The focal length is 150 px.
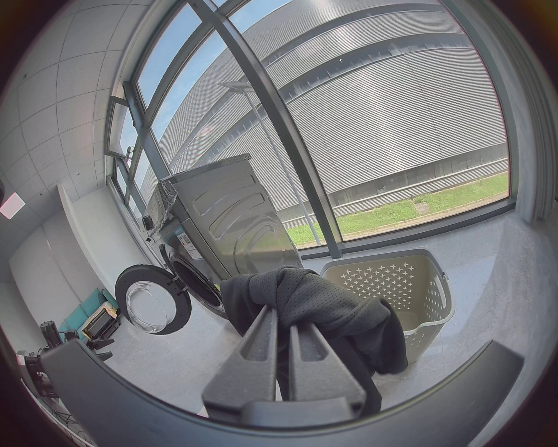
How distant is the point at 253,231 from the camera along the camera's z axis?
54.1cm

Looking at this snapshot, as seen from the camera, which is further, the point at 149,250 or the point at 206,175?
the point at 149,250

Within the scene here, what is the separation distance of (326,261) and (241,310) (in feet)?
3.39

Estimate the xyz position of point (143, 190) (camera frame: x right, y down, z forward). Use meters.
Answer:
(-2.359, -0.572, 2.047)

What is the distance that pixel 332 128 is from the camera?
75.6 centimetres

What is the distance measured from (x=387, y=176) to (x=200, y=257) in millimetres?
1012

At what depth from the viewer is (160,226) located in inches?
15.77

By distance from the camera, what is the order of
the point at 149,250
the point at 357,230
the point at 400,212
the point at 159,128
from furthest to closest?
the point at 149,250 > the point at 159,128 > the point at 357,230 > the point at 400,212

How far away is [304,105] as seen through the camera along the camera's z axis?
741mm

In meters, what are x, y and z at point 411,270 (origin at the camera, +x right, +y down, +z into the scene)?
(0.434, 0.153, 0.383)

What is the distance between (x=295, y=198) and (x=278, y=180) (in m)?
0.17

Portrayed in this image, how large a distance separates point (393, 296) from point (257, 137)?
1137 mm

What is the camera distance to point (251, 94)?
77.7 cm

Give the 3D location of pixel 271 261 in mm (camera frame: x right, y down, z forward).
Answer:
(-30, 149, 581)

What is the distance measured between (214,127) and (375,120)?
111.5cm

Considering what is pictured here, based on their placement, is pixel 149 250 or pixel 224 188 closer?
pixel 224 188

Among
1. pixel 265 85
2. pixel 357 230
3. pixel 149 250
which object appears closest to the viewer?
pixel 265 85

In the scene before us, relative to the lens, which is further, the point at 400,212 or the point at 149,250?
the point at 149,250

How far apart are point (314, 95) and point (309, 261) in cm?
111.8

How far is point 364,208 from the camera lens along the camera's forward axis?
2.991 ft

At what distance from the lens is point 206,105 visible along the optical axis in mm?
938

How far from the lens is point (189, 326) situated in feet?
3.31

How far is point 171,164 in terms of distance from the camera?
145.6cm
